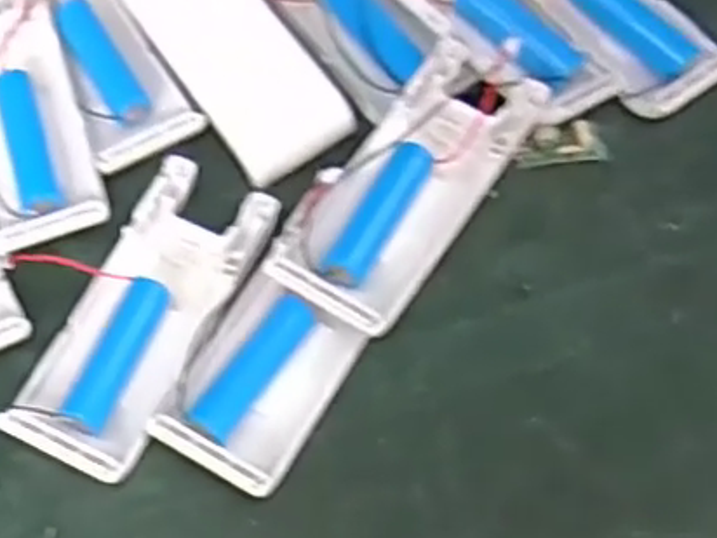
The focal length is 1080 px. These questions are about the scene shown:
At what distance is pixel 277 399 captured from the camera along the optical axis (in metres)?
0.317

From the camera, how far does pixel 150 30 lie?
37.2cm

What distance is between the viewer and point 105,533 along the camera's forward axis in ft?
0.962

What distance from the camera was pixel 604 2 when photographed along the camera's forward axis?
397 mm

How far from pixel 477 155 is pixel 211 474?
5.18 inches

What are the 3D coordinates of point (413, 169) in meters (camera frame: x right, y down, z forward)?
(0.015, -0.030, 0.339)

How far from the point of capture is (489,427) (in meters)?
0.328

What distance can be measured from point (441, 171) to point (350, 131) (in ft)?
0.109

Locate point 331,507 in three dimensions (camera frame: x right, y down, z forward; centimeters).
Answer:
(-0.9, 6.8, 30.6)

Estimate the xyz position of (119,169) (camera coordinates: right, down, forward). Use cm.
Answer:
(-7.9, -3.2, 34.7)

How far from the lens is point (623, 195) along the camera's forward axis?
1.233ft

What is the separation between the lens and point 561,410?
0.332m

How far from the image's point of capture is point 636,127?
38.7 cm

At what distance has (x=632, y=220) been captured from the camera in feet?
1.219

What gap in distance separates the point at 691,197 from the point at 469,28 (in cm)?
9.2

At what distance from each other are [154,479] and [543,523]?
0.363 feet

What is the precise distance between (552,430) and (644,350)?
0.136 feet
